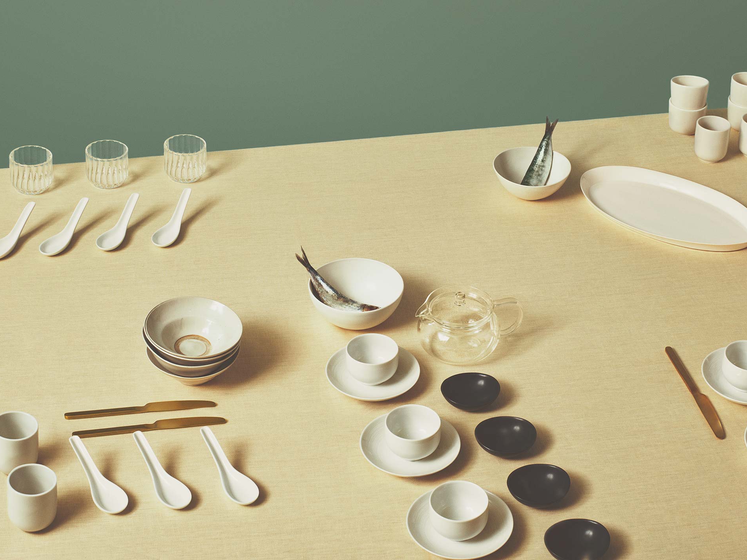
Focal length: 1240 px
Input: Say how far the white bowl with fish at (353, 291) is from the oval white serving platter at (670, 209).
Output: 0.61 m
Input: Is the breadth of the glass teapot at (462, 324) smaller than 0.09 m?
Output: no
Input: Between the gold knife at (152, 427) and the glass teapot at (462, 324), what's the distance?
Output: 0.47 m
